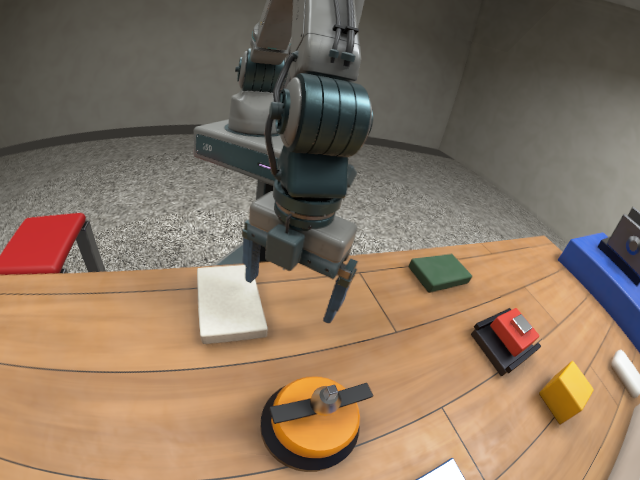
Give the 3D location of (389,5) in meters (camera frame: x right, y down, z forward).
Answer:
(1.176, -3.967, 3.410)

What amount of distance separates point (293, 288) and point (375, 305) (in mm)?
139

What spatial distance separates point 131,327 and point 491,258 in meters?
0.81

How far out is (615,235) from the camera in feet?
2.11

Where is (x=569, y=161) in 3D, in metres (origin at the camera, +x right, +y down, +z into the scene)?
(3.856, -1.213, 2.935)

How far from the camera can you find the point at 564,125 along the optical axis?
2.89m

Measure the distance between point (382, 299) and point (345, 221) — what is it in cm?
22.7

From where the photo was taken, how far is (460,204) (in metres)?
3.09

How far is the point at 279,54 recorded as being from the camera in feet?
1.66

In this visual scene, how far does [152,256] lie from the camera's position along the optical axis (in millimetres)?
1434

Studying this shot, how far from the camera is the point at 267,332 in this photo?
366 mm

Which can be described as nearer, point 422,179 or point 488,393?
point 488,393

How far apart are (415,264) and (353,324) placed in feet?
0.66

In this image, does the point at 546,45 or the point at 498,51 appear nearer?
the point at 546,45

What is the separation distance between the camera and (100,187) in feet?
6.24

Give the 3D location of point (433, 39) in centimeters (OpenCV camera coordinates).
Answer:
(215.2, -380.2, 399.3)

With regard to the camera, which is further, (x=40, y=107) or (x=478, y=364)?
(x=40, y=107)

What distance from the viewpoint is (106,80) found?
108.48 inches

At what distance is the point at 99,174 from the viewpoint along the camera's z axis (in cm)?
207.6

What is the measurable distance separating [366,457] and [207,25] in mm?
4544

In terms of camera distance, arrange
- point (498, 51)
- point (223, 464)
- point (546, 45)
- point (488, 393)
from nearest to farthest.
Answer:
point (223, 464) < point (488, 393) < point (546, 45) < point (498, 51)

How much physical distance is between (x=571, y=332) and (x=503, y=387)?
0.35 meters

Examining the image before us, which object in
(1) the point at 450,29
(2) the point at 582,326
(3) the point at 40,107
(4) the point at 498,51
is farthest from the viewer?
(1) the point at 450,29
